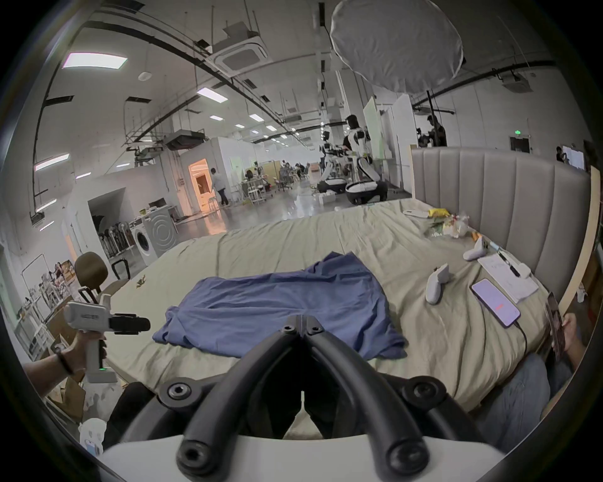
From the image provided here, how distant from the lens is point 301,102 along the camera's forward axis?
6.11 meters

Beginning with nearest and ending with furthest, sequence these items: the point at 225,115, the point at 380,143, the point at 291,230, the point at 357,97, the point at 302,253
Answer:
1. the point at 302,253
2. the point at 291,230
3. the point at 380,143
4. the point at 357,97
5. the point at 225,115

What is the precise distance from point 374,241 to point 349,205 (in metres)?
2.46

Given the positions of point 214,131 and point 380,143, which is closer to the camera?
point 380,143

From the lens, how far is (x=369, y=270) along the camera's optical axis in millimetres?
506

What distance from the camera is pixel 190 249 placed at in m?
1.09

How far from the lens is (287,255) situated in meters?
0.72

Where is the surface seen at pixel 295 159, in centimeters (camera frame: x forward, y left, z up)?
(685.6, 26.3, 336.8)

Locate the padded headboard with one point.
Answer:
[499, 202]

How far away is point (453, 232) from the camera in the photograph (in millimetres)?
520

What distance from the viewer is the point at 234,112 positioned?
5.92 metres

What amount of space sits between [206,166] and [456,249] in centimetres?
830.1

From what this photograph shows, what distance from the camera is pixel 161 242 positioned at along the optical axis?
224.7 centimetres

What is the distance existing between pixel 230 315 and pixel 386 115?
4.30 m

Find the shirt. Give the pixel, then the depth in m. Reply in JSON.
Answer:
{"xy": [277, 309], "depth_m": 0.441}

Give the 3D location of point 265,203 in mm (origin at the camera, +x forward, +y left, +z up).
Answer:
(5219, 1090, 1138)

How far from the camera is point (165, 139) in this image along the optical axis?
4818 millimetres

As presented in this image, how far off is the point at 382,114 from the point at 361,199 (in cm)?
244.4

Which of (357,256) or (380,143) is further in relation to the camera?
(380,143)
